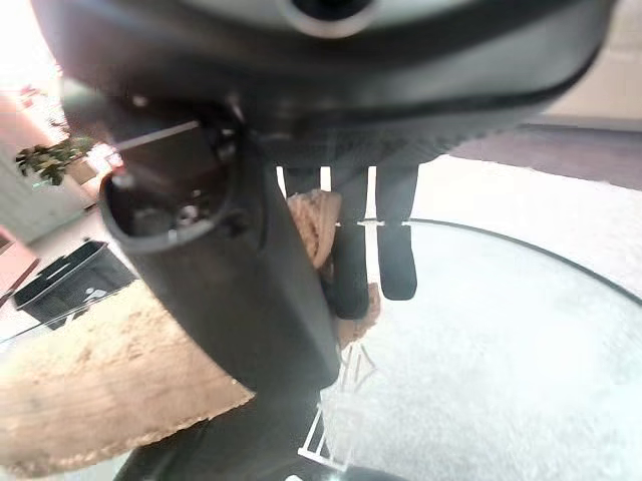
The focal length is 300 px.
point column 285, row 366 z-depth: 88 millimetres.
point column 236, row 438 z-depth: 137 millimetres.
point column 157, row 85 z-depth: 49 millimetres.
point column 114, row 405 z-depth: 114 millimetres.
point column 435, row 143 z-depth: 67 millimetres.
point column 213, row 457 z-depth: 136 millimetres.
